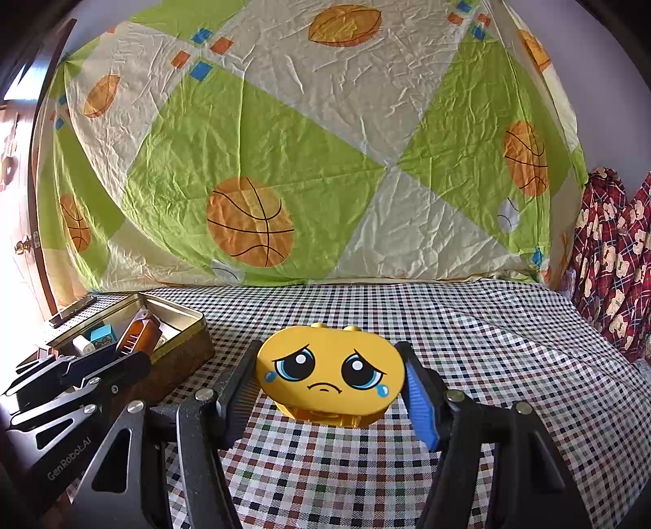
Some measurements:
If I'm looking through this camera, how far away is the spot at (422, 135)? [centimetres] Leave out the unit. 34.2
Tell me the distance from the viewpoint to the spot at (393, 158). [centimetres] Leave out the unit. 35.8
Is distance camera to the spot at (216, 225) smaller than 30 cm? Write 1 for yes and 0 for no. 0
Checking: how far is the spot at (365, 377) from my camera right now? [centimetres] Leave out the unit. 9.3
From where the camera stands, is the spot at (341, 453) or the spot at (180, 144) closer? spot at (341, 453)
